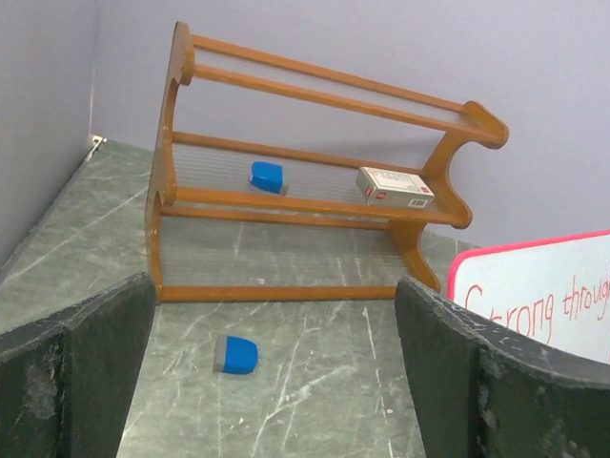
Let me know the depth of the spot at column 594, row 259. A rough figure will do. roughly 57 centimeters
The spot at column 289, row 114 vs the spot at column 46, row 256: how much deeper into the scene is the first? A rough figure will do. roughly 23 centimeters
Quick one: depth of the spot at column 296, row 139? A rough figure will do. roughly 80 centimeters
